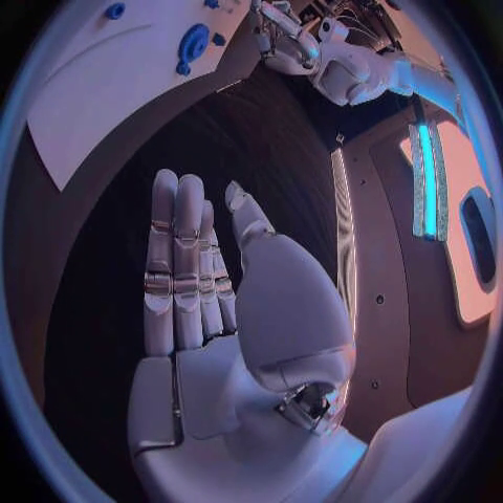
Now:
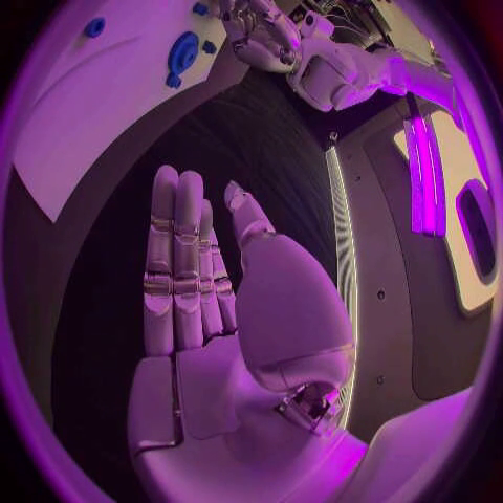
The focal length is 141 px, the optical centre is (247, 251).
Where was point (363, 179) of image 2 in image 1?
[367, 183]
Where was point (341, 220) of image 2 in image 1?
[343, 221]
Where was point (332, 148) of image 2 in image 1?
[338, 150]
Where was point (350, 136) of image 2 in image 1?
[357, 140]
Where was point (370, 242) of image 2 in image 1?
[371, 247]
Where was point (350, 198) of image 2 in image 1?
[354, 202]
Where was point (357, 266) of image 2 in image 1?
[358, 270]
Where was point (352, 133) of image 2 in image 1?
[359, 136]
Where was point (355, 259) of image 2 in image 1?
[356, 263]
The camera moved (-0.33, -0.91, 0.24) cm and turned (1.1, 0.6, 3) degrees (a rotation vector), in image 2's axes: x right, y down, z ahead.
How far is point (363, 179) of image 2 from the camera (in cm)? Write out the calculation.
Match in image 1: (367, 183)
Lens distortion: too large to triangulate
Depth: about 151.0 cm
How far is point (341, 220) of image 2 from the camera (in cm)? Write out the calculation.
Match in image 1: (343, 221)
Lens distortion: too large to triangulate
Depth: about 155.0 cm
